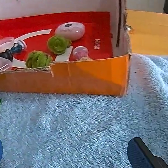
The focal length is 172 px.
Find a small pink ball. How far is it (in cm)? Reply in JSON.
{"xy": [81, 52], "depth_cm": 21.7}
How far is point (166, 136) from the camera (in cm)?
13.6
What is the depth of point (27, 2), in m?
0.318
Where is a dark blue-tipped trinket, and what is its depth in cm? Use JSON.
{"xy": [14, 50], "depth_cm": 26.2}
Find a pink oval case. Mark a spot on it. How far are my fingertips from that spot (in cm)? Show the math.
Where the fingertips would meet: pixel (65, 139), depth ≈ 12.9 cm
Pink oval case: pixel (69, 30), depth ≈ 26.8 cm
Ahead = object depth − fingertip depth = 26.8 − 12.9 = 13.9 cm
Right of the fingertips ≈ 0.9 cm
Down from the fingertips ≈ -13.7 cm
Total distance = √(ahead² + right² + down²) = √(13.9² + 0.9² + (-13.7)²) = 19.5 cm
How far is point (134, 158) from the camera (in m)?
0.094
